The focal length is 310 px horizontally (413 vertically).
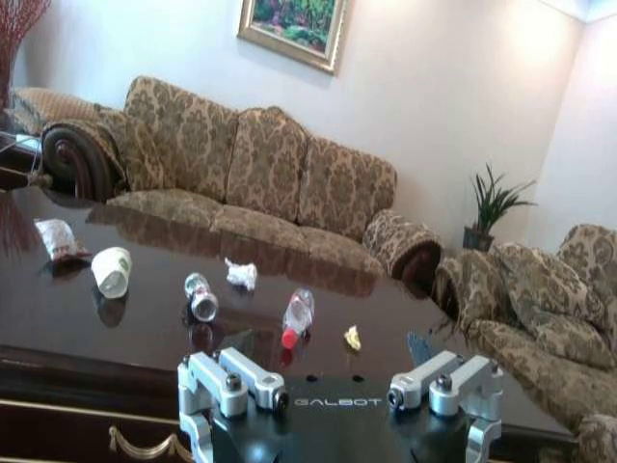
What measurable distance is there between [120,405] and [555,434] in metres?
1.027

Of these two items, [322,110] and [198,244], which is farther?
[322,110]

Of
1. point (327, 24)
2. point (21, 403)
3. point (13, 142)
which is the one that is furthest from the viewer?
point (327, 24)

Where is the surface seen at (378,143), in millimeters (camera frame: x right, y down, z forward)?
(587, -619, 2817)

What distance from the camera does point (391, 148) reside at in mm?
2843

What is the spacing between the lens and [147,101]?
7.134 feet

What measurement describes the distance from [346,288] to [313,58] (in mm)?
1848

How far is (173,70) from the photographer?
2450 mm

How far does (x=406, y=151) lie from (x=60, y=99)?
262.3cm

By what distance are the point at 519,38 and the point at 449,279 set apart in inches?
85.77

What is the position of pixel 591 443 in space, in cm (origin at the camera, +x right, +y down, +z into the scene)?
(95.3, 53.6, 107.2)

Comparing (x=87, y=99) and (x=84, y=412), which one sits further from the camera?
(x=87, y=99)

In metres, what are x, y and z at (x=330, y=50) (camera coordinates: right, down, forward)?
(0.143, -1.156, 2.619)

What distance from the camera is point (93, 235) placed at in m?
0.995

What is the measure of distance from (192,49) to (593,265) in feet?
9.461

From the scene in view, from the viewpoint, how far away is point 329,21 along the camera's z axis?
8.455 ft

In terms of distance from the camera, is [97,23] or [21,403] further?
[97,23]

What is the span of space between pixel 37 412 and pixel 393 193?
2357mm

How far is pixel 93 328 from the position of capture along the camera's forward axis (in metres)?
0.618

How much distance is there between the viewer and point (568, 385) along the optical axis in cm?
123.6

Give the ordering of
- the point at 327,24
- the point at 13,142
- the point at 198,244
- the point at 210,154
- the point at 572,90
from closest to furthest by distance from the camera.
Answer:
the point at 198,244
the point at 13,142
the point at 210,154
the point at 327,24
the point at 572,90

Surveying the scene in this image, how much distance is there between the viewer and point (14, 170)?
1.640 metres

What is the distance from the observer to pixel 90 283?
0.753 m
